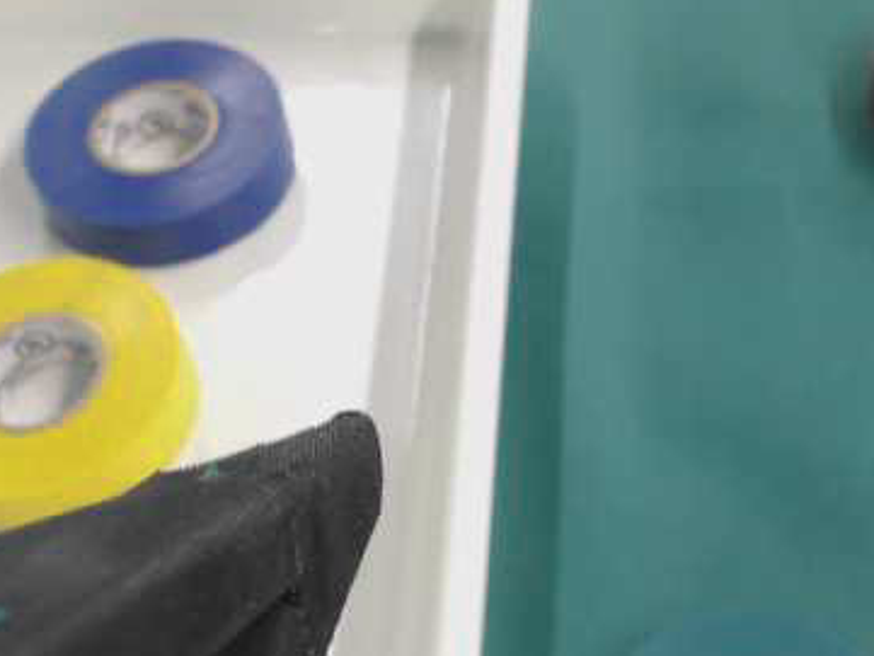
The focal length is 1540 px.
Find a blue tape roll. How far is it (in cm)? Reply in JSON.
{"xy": [156, 151], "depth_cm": 46.0}
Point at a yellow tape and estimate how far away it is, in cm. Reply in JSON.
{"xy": [76, 320], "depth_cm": 41.2}
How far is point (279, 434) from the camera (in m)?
0.42
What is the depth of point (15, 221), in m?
0.46
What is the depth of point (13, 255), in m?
0.45
